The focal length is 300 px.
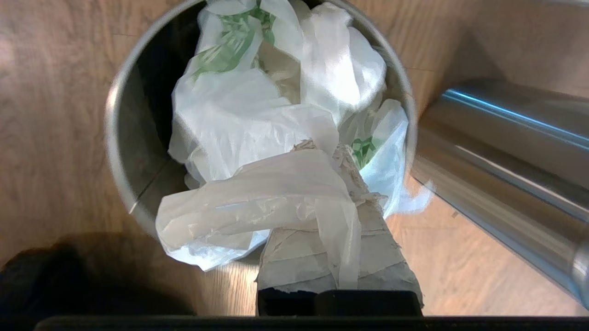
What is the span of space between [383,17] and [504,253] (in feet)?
2.10

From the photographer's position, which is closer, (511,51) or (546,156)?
(546,156)

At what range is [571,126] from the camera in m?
0.35

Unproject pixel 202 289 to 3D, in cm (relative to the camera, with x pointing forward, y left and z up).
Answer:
(62.0, 19.5, -25.8)

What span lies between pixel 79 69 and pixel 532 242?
2.134ft

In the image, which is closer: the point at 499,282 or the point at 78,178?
the point at 78,178

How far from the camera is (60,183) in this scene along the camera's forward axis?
1.570 feet

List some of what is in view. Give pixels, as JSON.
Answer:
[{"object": "trash bag", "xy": [258, 106]}]

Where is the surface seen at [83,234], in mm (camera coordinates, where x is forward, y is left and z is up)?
(517, 373, -119)

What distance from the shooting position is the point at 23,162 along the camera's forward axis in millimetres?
460

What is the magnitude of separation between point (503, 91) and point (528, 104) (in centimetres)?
6.1

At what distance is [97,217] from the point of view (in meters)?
0.51

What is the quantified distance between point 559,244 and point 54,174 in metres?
0.70

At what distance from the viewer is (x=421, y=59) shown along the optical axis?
506mm

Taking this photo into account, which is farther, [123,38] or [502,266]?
[502,266]

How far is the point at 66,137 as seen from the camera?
1.505 feet

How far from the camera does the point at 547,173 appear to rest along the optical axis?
345 mm

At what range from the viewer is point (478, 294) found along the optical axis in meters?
0.77
